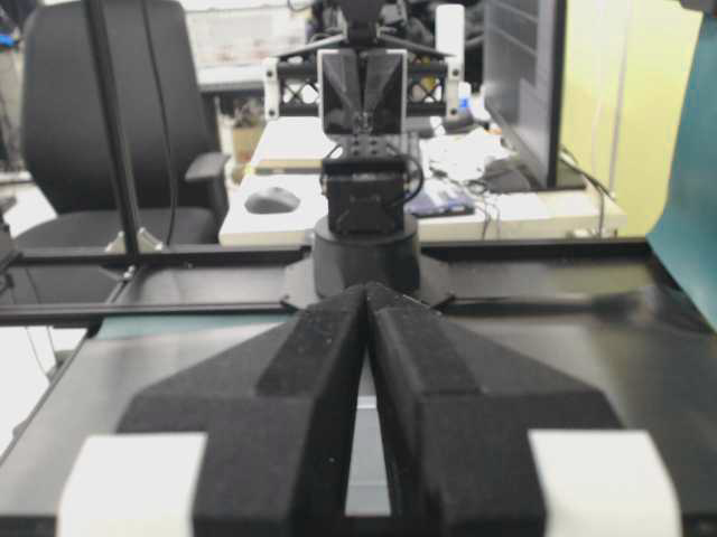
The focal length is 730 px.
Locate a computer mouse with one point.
(271, 200)
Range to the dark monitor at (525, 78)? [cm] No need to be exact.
114 cm
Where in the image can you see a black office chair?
(70, 112)
